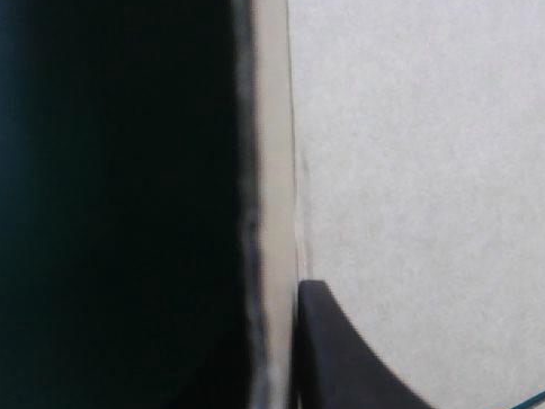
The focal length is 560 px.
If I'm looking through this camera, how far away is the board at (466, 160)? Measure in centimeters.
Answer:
17.8 cm or so.
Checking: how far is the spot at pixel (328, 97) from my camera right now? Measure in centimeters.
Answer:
Maybe 14.8 cm.
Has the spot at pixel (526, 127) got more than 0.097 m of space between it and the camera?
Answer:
yes
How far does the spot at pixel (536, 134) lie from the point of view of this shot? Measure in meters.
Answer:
Close to 0.191 m.
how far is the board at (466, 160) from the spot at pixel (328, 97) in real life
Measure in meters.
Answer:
Estimated: 0.058 m.
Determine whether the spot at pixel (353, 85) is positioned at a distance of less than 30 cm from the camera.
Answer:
yes
